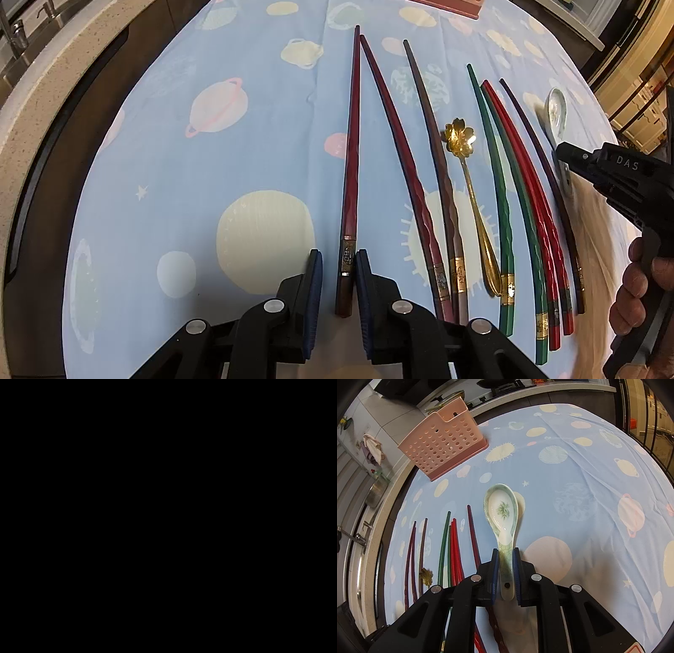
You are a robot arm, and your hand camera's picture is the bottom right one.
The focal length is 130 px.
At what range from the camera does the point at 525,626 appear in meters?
0.090

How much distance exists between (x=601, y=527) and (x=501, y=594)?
119 mm

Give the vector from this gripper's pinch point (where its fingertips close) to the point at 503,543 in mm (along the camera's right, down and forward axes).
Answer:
(-4, -13, 5)

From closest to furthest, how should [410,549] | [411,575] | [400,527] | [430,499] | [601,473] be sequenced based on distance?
[601,473]
[411,575]
[410,549]
[430,499]
[400,527]

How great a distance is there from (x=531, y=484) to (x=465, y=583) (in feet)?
0.452

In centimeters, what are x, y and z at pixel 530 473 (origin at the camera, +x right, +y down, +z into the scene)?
(3.4, -6.5, 17.1)

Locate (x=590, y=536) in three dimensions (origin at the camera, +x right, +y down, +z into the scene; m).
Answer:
(0.080, 0.015, 0.105)

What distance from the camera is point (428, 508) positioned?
0.796 feet

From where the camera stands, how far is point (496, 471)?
0.205m

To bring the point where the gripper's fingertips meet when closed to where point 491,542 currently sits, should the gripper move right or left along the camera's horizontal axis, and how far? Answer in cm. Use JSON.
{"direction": "left", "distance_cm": 1.9}

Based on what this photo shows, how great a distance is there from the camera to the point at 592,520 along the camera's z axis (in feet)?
0.362

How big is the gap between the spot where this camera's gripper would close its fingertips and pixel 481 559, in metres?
0.031

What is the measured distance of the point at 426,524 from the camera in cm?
21.6

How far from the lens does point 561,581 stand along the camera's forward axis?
98 millimetres

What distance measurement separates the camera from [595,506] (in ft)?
0.375

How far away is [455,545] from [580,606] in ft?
0.512

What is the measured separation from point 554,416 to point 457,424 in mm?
239

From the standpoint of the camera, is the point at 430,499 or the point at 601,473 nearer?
the point at 601,473

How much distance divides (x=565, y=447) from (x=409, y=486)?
0.650 metres

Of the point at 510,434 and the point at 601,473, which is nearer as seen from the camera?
the point at 601,473

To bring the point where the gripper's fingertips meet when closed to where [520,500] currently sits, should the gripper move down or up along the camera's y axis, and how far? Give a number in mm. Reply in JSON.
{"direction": "up", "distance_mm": 61}

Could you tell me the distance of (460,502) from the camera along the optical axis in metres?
0.203

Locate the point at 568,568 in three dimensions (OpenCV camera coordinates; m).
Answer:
(0.055, 0.042, 0.101)

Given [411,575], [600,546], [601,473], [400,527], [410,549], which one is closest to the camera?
[600,546]

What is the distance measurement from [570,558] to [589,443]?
0.191 metres

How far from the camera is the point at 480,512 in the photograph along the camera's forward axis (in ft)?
0.573

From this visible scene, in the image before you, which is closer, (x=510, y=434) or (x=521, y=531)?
(x=521, y=531)
